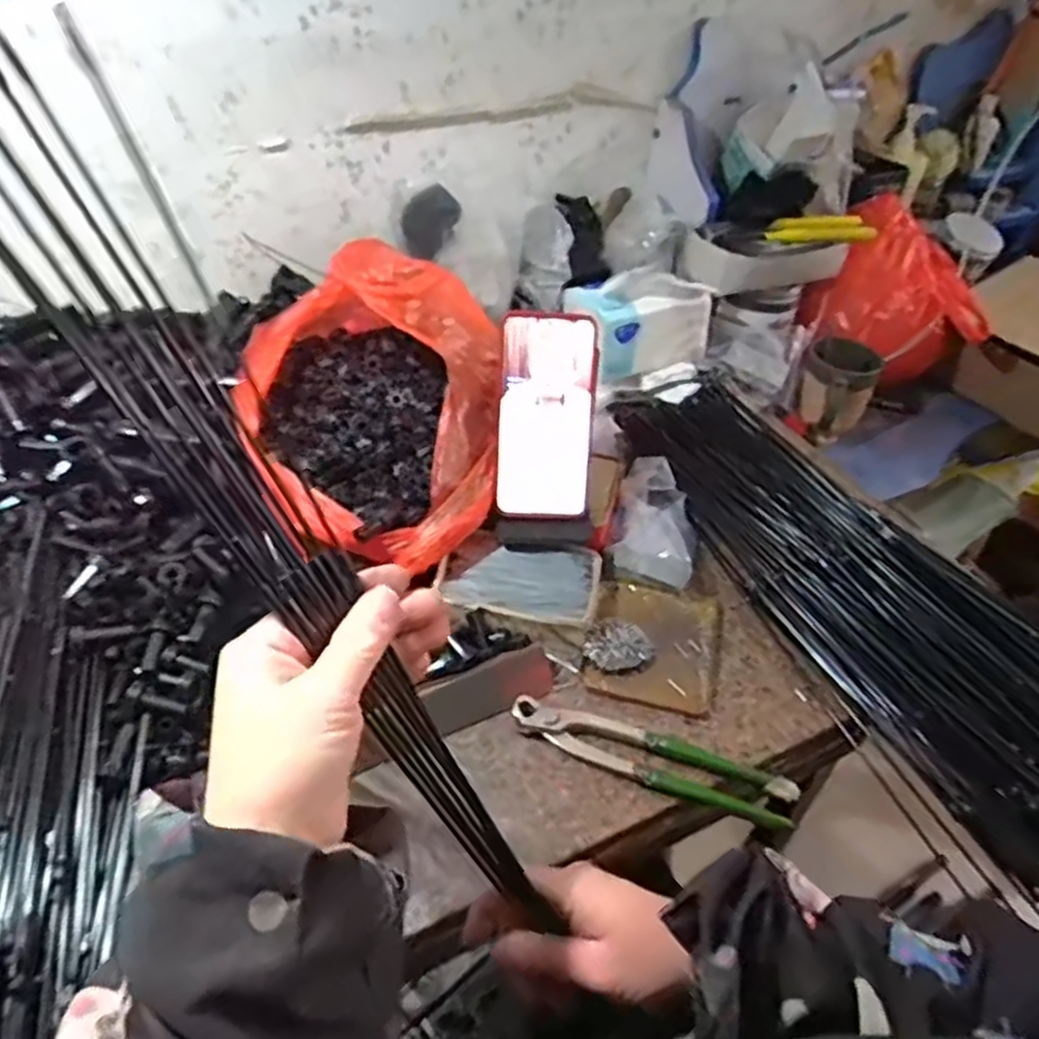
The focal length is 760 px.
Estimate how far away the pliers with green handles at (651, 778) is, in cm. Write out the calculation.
Opposite edges: (511, 707), (793, 802)
True span across the view ≈ 21.0 cm
Apparent span = √((793 - 511)² + (802 - 707)²) = 298 px
Depth = focal length × true span / apparent span = 760 × 21.0 / 298 = 53.6 cm
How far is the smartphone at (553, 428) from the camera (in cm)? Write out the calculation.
Opposite edges: (553, 313), (541, 520)
True span across the view ≈ 16.9 cm
Apparent span = √((553 - 541)² + (520 - 313)²) = 207 px
Depth = focal length × true span / apparent span = 760 × 16.9 / 207 = 62.0 cm
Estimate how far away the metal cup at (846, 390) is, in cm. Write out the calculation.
Opposite edges: (831, 336), (831, 441)
True span across the view ≈ 12.4 cm
Apparent span = 441 - 336 = 105 px
Depth = focal length × true span / apparent span = 760 × 12.4 / 105 = 89.8 cm
